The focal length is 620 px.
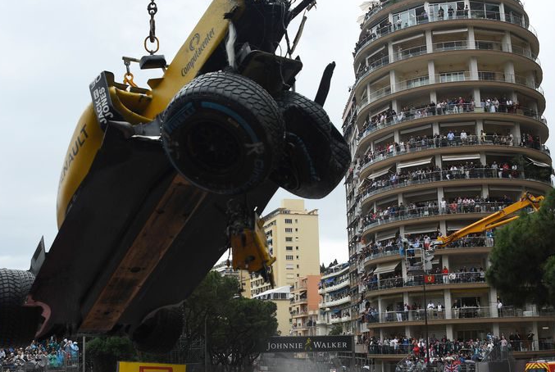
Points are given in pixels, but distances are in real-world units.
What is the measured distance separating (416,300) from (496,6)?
2706 centimetres

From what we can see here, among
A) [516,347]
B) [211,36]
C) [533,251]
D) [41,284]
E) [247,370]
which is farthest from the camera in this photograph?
[247,370]

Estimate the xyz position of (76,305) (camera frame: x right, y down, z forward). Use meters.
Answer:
(-2.46, 1.46, 7.43)

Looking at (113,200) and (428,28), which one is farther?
(428,28)

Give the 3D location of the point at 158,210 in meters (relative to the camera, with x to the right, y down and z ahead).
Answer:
(-1.21, 0.25, 6.27)

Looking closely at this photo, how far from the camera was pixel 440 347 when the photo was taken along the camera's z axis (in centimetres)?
4423

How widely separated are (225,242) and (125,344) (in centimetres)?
4172

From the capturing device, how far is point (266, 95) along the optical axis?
467 centimetres

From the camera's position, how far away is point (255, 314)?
6190 cm

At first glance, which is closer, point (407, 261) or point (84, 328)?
point (84, 328)

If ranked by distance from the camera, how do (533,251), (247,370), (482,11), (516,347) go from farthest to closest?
(247,370), (482,11), (516,347), (533,251)

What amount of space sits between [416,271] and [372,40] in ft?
71.2

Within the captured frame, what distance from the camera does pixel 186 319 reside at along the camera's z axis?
51595 millimetres

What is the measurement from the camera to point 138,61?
21.5ft

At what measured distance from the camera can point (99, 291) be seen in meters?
7.18

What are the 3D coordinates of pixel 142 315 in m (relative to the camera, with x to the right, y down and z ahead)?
(-1.72, 1.65, 7.78)

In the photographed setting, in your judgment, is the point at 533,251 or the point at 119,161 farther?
the point at 533,251

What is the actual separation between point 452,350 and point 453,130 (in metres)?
19.6

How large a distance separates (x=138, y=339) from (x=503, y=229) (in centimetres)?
1496

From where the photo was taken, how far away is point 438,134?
53138mm

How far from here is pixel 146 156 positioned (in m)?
5.78

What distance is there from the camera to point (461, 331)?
1997 inches

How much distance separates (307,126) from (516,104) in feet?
174
